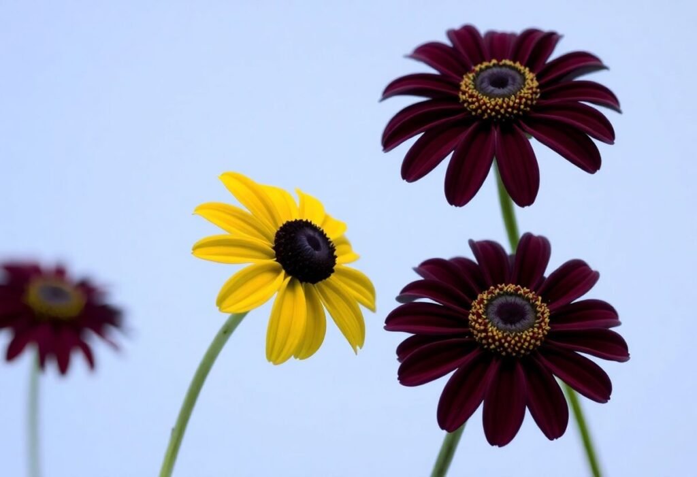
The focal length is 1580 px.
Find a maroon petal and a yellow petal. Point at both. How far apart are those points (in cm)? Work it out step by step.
Maroon petal: at (546, 399), depth ≈ 44.4 cm
Yellow petal: at (286, 322), depth ≈ 44.7 cm
Offset across the image ≈ 7.6 cm
Depth offset = 44.7 − 44.4 = 0.3 cm
Distance = √(offset across the image² + depth offset²) = √(7.6² + 0.3²) = 7.6 cm
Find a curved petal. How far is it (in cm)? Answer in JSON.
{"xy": [420, 120], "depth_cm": 47.2}
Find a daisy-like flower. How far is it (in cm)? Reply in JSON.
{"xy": [506, 335], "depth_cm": 45.5}
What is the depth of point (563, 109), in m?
0.470
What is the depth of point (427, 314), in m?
0.461
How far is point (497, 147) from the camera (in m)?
0.456
